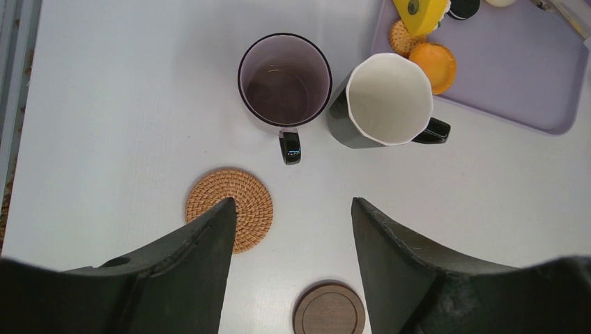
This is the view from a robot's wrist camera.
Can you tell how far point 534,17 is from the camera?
roughly 16.4 in
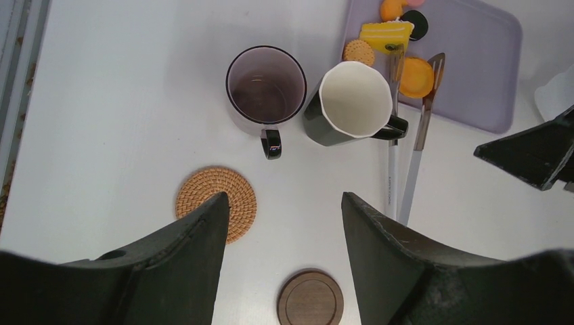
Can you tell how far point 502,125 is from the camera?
roughly 18.7 in
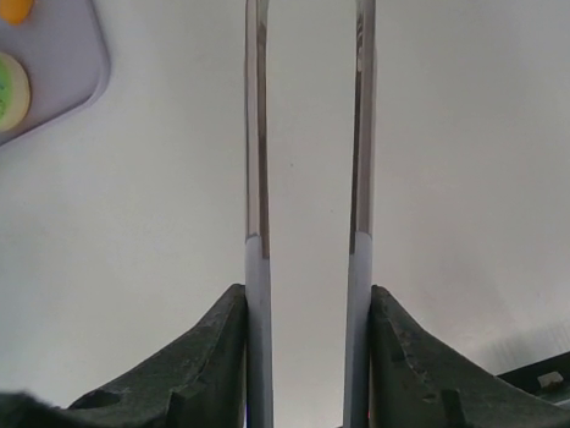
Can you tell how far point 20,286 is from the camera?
roughly 20.5 in
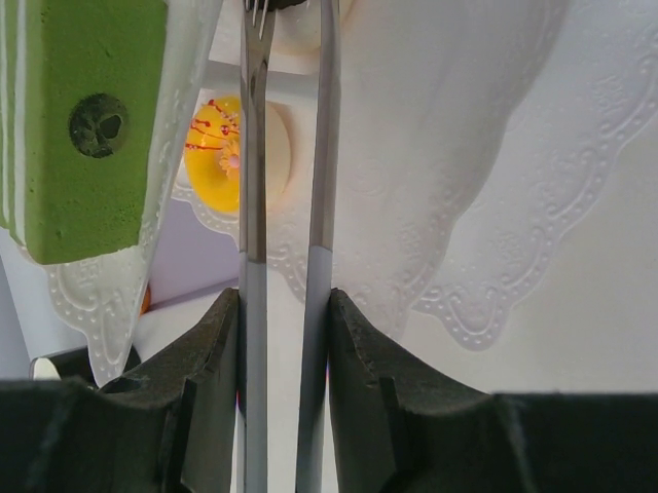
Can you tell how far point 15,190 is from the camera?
roughly 3.9 in
